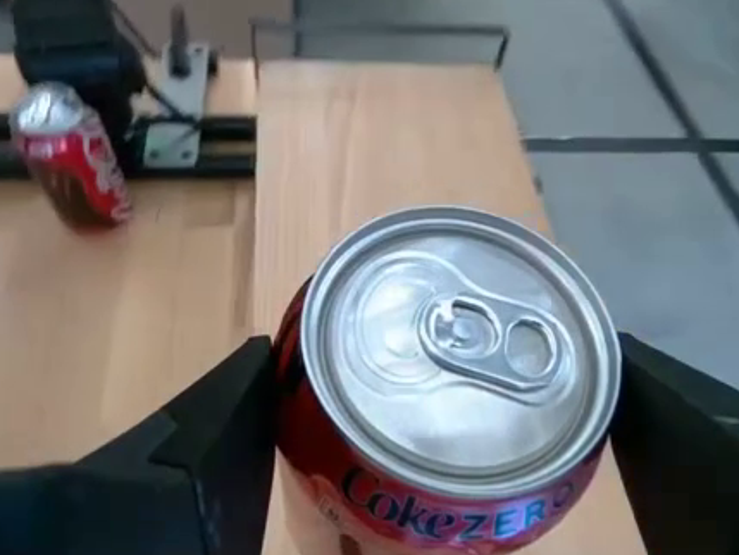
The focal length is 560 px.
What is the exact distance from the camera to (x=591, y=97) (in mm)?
2310

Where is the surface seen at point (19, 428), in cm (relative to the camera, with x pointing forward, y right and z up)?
(42.3, -26.2, -11.3)

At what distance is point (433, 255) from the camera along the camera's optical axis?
0.330ft

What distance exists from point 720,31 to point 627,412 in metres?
3.37

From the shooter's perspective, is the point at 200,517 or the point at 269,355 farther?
the point at 269,355

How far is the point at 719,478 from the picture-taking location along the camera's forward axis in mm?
68

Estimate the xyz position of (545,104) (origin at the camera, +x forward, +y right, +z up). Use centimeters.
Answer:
(225.3, 71.3, 70.3)

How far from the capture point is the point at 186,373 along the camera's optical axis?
459mm

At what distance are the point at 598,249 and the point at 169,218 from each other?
151.0 cm

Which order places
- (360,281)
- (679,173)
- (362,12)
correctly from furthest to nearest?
(362,12) → (679,173) → (360,281)

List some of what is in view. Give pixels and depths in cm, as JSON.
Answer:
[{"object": "shelf", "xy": [386, 142], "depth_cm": 42.1}, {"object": "canned beverage", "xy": [441, 342], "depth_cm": 8.9}]

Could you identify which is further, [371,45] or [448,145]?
[371,45]

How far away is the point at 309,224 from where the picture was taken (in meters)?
0.37

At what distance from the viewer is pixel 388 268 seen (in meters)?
0.10

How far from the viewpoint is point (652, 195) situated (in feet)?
6.32

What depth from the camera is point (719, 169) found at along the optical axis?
6.702 feet

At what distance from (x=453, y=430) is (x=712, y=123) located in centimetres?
267.7

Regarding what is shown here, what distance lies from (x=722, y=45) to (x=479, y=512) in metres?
3.28
